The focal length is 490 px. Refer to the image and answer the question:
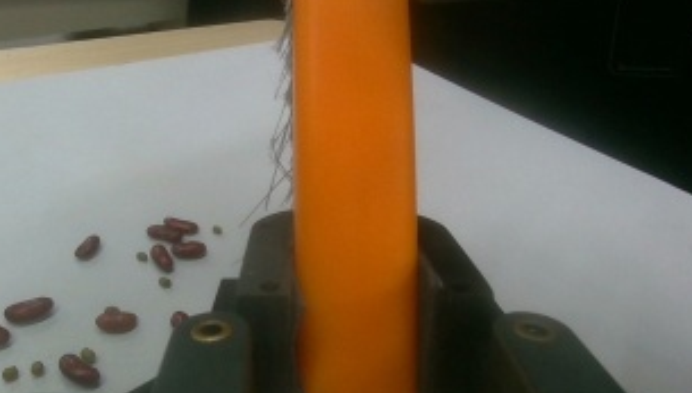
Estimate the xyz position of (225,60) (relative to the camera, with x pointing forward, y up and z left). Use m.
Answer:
(0.428, 0.119, 0.106)

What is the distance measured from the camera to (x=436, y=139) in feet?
1.30

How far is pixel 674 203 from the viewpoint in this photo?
398 millimetres

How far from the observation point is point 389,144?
8.1 centimetres

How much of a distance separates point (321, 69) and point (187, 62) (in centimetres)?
36.0

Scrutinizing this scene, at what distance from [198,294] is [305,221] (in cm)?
14.9

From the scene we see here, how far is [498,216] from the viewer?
324 mm

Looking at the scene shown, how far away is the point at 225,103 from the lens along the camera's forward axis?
36.5cm

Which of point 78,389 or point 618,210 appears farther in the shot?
point 618,210

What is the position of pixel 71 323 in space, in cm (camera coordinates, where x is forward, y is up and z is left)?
(18.5, -5.1, 11.0)

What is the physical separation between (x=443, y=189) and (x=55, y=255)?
0.23m

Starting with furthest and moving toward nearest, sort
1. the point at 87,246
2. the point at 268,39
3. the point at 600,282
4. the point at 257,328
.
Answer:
the point at 268,39, the point at 600,282, the point at 87,246, the point at 257,328

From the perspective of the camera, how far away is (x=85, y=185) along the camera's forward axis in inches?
9.95

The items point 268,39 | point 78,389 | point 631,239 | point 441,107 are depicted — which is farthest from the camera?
point 268,39

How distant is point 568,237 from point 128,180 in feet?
0.88

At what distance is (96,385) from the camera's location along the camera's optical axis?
0.17 m

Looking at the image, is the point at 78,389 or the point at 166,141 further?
the point at 166,141

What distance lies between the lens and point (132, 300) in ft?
0.66

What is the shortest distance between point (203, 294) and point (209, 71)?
243mm

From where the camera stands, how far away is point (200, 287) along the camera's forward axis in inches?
8.52

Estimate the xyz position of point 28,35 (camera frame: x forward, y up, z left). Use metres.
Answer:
(1.261, 0.434, 0.853)

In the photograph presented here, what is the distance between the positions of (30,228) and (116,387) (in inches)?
3.92

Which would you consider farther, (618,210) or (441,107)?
(441,107)
